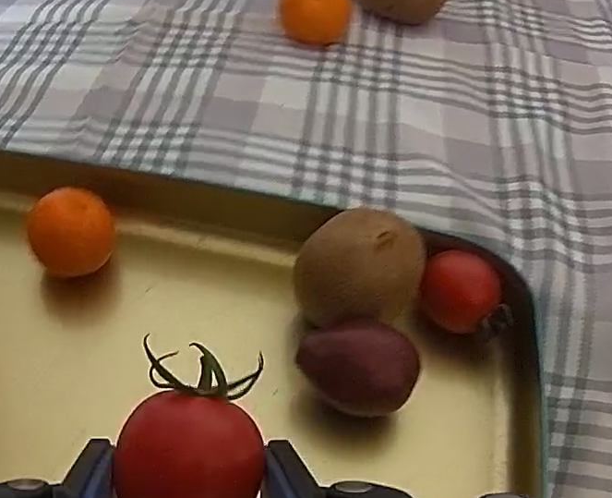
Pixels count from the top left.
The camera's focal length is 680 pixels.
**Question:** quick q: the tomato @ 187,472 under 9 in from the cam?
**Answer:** yep

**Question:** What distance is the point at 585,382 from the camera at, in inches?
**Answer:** 10.8 in

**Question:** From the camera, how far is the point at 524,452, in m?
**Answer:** 0.243 m

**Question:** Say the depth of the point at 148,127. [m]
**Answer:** 0.342 m

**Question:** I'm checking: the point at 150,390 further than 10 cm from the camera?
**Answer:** yep

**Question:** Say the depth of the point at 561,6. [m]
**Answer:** 0.456 m

